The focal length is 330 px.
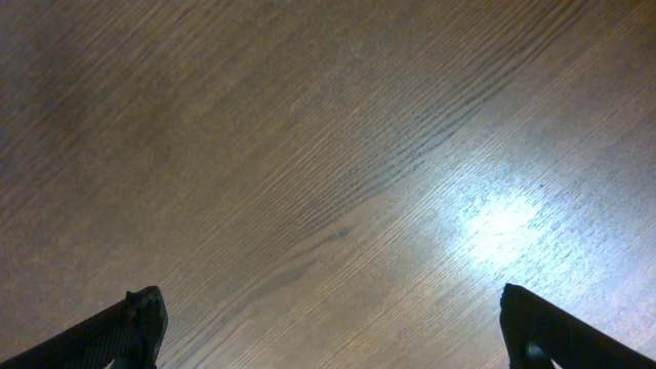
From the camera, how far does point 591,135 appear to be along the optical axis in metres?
0.264

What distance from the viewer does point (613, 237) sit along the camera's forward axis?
0.285m

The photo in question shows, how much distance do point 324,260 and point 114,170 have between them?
16.2 cm

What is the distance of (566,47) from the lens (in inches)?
9.73

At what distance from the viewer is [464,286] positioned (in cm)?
27.6

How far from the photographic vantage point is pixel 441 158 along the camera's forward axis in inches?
9.90

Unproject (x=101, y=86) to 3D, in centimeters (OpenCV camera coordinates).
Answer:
(-14.5, -6.3, 21.4)

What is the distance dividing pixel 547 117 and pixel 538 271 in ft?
0.425

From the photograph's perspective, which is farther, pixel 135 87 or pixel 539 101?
pixel 539 101

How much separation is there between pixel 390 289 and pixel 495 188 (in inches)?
4.58

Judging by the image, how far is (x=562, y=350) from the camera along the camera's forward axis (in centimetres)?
7.0

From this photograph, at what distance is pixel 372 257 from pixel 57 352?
21.9 cm

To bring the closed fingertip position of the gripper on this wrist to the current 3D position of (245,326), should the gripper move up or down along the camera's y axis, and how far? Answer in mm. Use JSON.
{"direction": "down", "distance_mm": 77}

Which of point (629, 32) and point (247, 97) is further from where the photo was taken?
point (629, 32)

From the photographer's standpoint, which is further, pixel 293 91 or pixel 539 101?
pixel 539 101

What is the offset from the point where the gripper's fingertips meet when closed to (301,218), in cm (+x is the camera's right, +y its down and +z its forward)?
(-1.7, -0.8, 15.3)

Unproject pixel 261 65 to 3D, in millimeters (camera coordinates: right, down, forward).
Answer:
(-43, -80, 224)

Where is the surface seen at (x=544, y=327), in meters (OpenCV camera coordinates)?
(0.051, 0.033, 0.076)

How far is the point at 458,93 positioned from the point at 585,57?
10.5 centimetres

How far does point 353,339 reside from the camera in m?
0.273

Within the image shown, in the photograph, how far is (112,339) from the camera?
0.239ft

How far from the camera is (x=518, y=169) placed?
0.857ft

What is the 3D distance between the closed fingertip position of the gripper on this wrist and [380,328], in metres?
0.204

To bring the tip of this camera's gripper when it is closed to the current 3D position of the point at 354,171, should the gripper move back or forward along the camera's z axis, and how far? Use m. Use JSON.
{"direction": "forward", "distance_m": 0.151}

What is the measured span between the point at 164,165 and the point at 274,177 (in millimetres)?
76
